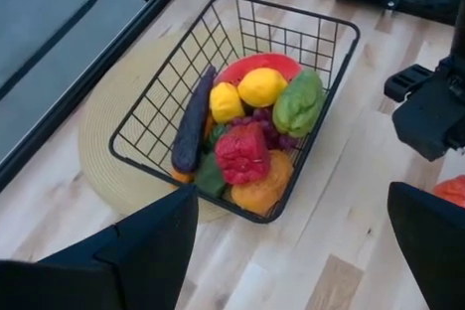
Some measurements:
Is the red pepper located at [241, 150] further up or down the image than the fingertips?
The red pepper located at [241, 150] is further up in the image.

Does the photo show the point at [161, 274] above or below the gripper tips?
The point at [161, 274] appears below the gripper tips in the photo.

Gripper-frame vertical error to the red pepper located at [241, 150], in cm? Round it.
You'd move 8 cm down.

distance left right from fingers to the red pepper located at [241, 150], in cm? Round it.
Close to 4 cm left.

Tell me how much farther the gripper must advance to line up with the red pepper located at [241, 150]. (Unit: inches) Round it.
It's 10 in.

